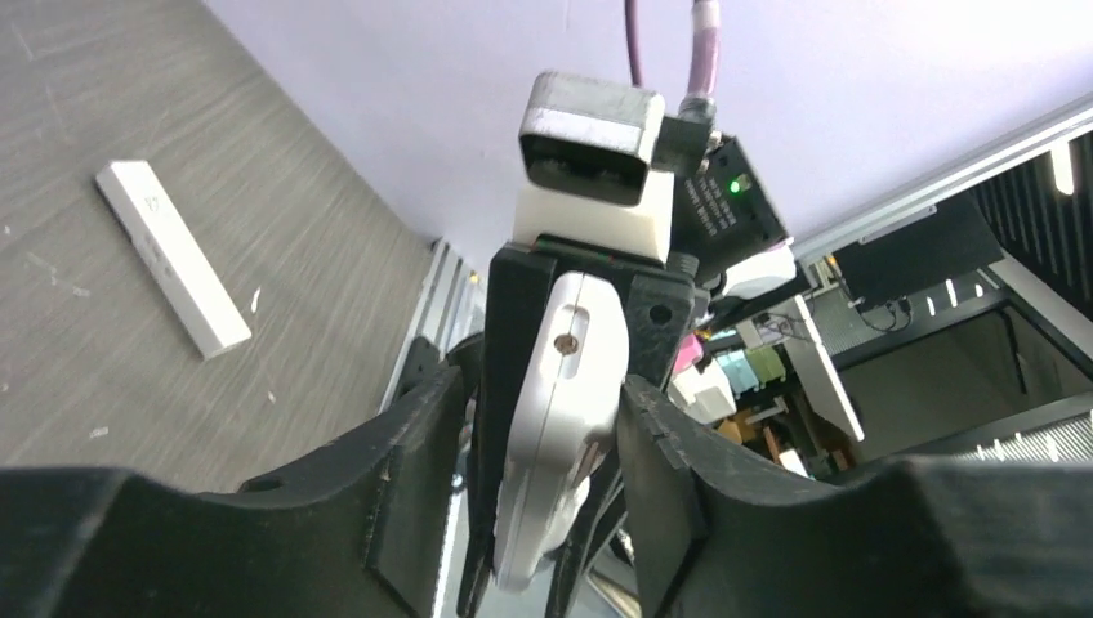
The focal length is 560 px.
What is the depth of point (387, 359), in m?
0.591
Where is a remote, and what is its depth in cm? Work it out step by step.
Location: (566, 386)
Edge pixels: (512, 422), (600, 444)
Apparent size = sqrt((600 - 512)**2 + (444 - 422)**2) = 91 px
Physical size ~ 2.1 cm
Depth = focal length * physical size / apparent size = 560 * 2.1 / 91 = 12.9 cm
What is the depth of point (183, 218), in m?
0.453
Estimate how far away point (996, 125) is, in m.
0.693
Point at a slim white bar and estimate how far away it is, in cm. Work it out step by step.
Location: (168, 258)
Edge pixels: (114, 160), (229, 350)
Apparent size = sqrt((229 - 114)**2 + (350 - 160)**2) = 222 px
Physical size ~ 15.7 cm
Depth = focal length * physical size / apparent size = 560 * 15.7 / 222 = 39.6 cm
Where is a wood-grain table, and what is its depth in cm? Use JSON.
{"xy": [116, 386], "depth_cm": 35.2}
